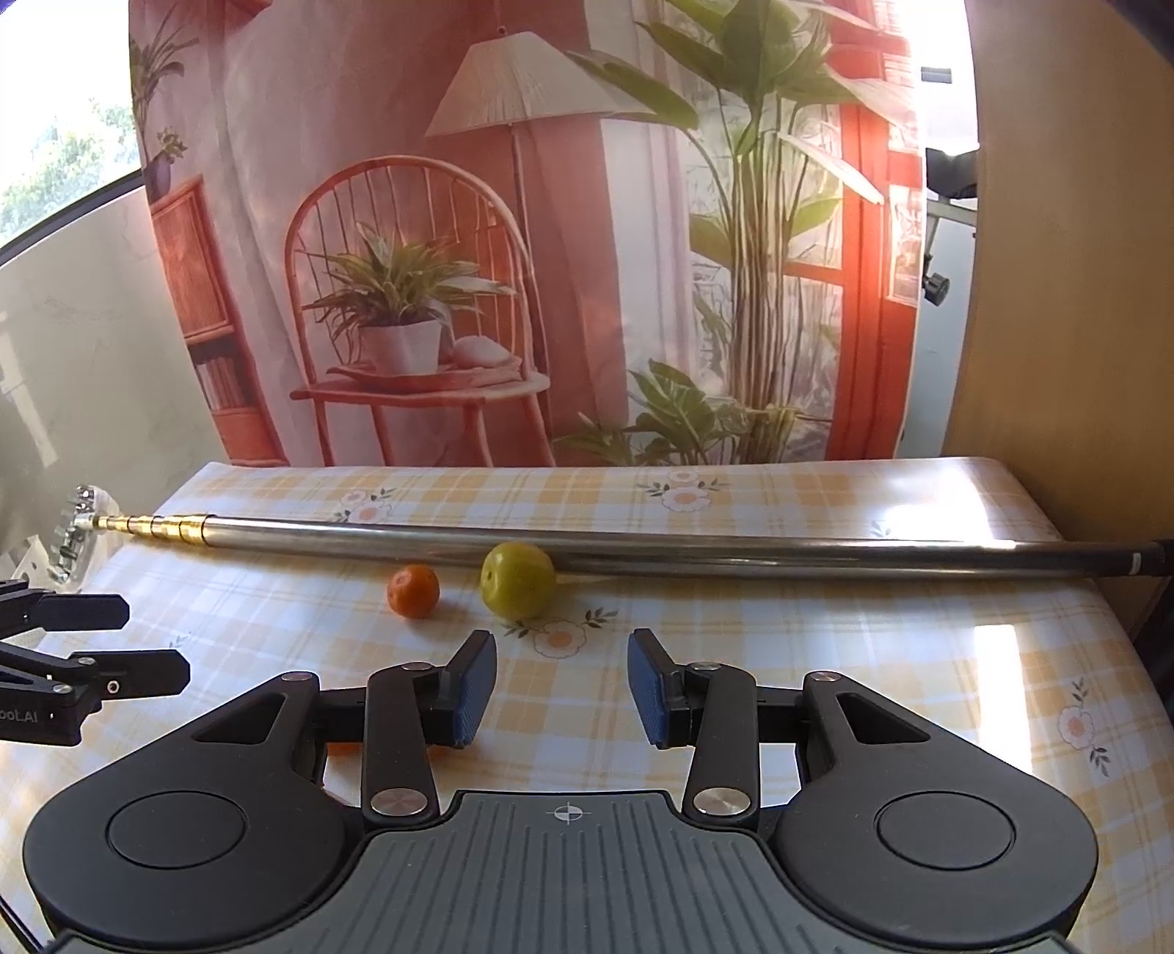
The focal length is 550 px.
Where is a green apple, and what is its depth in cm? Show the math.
Location: (516, 580)
Edge pixels: (488, 553), (545, 610)
Size in the image = √((545 − 488)² + (610 − 553)²) = 81 px
Physical size ≈ 4.8 cm
Depth = focal length × physical size ÷ size in the image = 550 × 4.8 ÷ 81 = 32.6 cm
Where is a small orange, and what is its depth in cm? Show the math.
Location: (413, 591)
Edge pixels: (413, 564), (413, 620)
Size in the image = 620 − 564 = 56 px
Physical size ≈ 3.6 cm
Depth = focal length × physical size ÷ size in the image = 550 × 3.6 ÷ 56 = 35.4 cm
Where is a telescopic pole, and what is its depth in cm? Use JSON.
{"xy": [661, 547], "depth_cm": 34.0}
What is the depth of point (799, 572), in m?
0.32
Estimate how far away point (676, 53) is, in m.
0.45
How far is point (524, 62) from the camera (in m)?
0.48
